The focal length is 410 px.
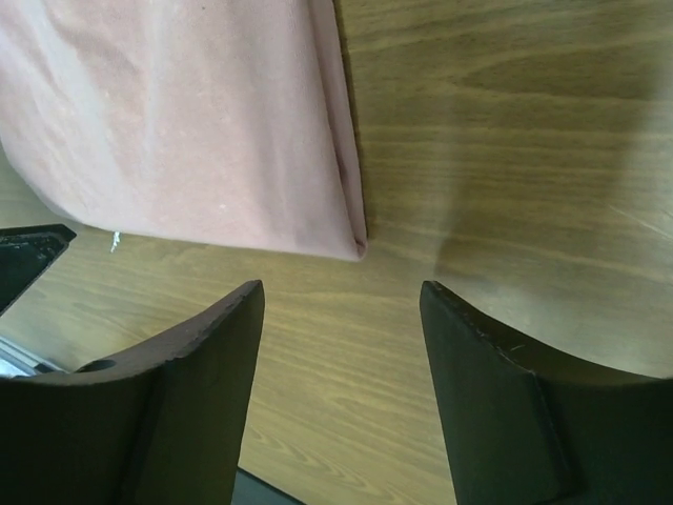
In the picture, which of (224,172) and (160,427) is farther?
(224,172)

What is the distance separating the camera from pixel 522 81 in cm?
13.2

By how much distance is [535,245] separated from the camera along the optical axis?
0.153 meters

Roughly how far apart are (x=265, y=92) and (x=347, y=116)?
34mm

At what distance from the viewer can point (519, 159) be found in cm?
14.2

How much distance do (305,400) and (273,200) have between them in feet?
0.535

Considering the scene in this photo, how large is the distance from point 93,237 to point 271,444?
0.232m

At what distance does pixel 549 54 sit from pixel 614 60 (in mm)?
18

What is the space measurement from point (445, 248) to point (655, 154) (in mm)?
78

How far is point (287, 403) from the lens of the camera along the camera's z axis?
0.293 metres

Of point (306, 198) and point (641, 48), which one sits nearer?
point (641, 48)

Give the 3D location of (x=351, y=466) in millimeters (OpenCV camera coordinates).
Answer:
(9, 183, 292)

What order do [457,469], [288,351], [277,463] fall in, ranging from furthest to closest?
[277,463], [288,351], [457,469]

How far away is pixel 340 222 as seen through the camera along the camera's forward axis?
0.174 meters

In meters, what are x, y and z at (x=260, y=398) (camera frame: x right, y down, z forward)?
(-0.062, 0.136, 0.310)

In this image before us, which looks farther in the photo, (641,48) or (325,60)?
(325,60)

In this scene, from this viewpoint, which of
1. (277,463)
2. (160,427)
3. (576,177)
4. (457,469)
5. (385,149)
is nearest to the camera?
(160,427)

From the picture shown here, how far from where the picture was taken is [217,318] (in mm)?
108

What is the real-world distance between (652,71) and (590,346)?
0.103m

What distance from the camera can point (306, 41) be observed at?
0.475 feet

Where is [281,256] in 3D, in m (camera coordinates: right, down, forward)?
(-0.032, 0.017, 0.226)

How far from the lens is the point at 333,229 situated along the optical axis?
0.581 feet

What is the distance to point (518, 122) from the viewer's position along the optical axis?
5.41 inches
